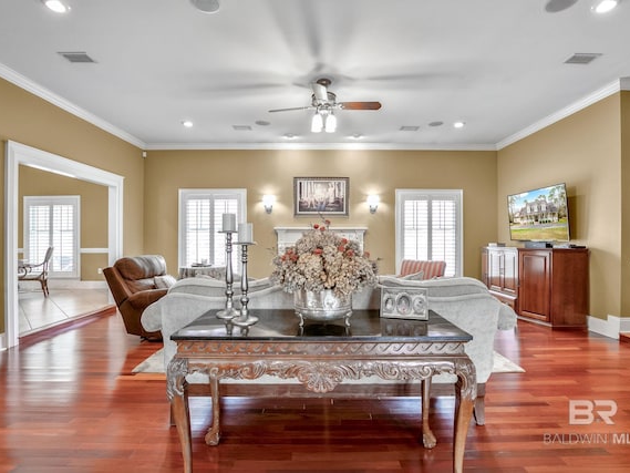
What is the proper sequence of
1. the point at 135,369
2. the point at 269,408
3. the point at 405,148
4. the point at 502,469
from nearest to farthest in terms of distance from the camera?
the point at 502,469
the point at 269,408
the point at 135,369
the point at 405,148

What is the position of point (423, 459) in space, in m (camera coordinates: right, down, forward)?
(0.63, 1.29, 2.11)

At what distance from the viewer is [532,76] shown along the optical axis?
435cm

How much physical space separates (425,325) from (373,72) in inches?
132

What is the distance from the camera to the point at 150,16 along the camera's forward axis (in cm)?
323

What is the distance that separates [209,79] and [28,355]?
372cm

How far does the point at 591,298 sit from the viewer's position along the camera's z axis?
4.91 metres

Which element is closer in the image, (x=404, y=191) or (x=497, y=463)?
(x=497, y=463)

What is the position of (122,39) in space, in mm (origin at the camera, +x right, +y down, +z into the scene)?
(-1864, -1910, 3611)

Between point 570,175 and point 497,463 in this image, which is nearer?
point 497,463

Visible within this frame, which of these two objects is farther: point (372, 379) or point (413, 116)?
point (413, 116)

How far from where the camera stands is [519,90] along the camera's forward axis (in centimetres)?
475

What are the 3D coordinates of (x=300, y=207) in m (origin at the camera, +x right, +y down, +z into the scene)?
(-0.29, -0.59, 7.52)

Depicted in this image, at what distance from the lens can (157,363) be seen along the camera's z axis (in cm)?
376

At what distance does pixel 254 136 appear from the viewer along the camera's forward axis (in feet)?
23.1

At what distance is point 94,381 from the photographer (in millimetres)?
3319

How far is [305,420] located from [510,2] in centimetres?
364

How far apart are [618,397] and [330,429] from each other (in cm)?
233

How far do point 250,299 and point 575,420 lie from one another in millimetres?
2395

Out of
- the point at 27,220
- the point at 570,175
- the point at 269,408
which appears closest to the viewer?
the point at 269,408

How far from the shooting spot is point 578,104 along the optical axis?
16.8 feet

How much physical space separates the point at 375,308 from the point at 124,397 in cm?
216

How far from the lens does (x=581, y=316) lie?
497 centimetres
